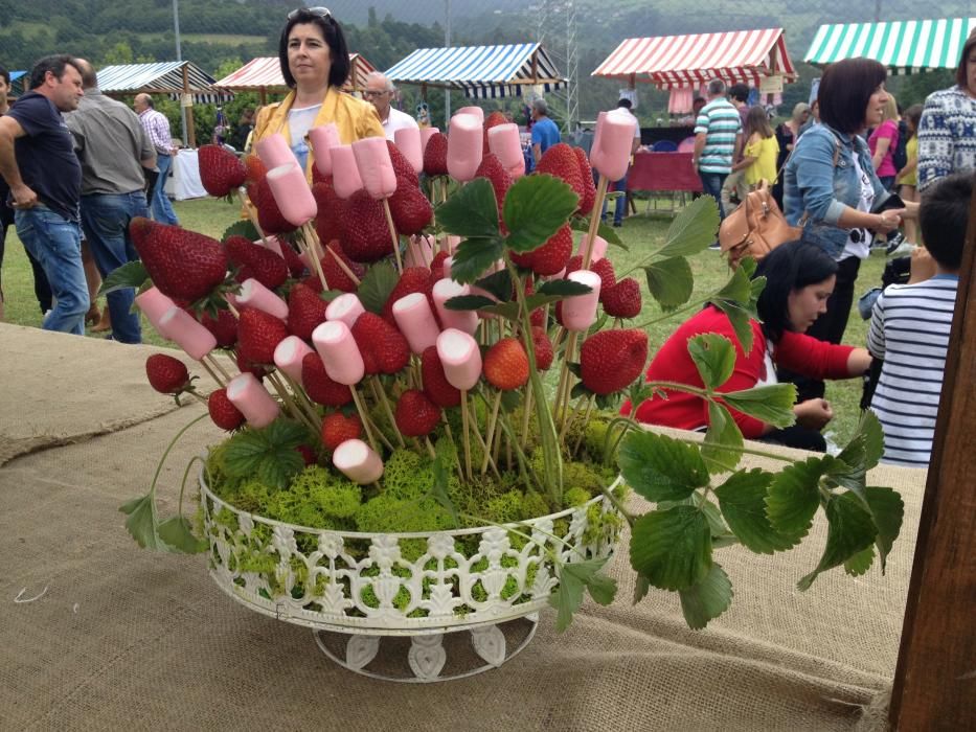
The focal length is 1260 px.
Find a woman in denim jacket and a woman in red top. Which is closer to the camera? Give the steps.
Woman in denim jacket: at (840, 187), depth ≈ 425.3 cm
Woman in red top: at (769, 350), depth ≈ 359.4 cm
Compare the depths: 359.4 < 425.3
Answer: woman in red top
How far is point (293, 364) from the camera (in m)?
1.758
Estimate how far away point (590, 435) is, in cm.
195.2
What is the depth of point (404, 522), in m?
1.759
